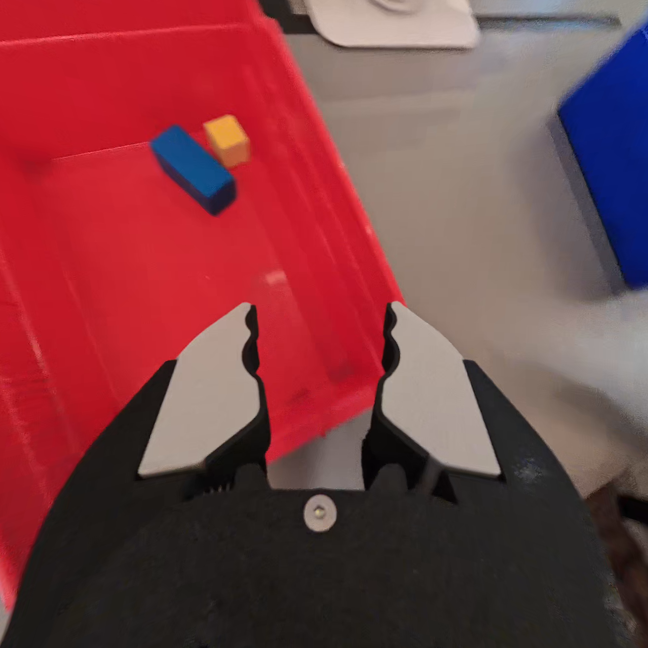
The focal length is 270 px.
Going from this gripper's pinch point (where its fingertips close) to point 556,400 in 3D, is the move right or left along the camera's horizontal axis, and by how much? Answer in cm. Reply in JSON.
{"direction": "right", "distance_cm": 26.6}

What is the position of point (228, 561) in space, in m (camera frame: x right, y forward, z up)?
(-0.015, 0.043, -0.038)

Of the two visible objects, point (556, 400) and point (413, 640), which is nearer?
point (413, 640)

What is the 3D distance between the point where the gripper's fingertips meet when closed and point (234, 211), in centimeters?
16.4

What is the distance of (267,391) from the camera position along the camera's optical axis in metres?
0.236

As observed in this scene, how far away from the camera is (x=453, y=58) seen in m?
0.346

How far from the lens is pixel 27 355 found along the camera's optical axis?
0.153 metres

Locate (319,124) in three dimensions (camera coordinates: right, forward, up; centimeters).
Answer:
(-0.3, 17.0, 12.4)

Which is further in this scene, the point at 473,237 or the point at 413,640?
the point at 473,237

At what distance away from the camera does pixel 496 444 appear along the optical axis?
0.211 feet

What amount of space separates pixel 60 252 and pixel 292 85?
0.212m

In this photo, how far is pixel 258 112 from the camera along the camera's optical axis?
22.5cm

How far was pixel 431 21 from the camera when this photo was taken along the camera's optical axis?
1.116ft

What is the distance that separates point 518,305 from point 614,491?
14.84 inches

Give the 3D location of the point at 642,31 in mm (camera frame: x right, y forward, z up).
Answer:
(333, 284, 306)

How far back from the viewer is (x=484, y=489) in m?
0.056

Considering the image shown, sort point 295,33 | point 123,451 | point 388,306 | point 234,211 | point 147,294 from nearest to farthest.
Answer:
point 123,451 → point 388,306 → point 147,294 → point 234,211 → point 295,33

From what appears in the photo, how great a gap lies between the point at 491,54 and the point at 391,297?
1.427 feet

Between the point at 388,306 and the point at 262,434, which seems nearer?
the point at 262,434

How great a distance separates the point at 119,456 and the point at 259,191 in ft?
0.826

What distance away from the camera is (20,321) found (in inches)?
6.20

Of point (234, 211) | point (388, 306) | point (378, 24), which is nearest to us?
point (388, 306)

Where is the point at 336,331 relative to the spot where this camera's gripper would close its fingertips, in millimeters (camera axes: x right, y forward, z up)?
(13, 113, -17)

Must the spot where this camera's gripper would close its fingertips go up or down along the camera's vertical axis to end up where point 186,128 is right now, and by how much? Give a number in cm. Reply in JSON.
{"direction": "up", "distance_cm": 16.6}

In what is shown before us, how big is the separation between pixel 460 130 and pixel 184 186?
1.066ft

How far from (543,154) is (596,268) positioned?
0.165 metres

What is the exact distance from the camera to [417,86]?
1.071 ft
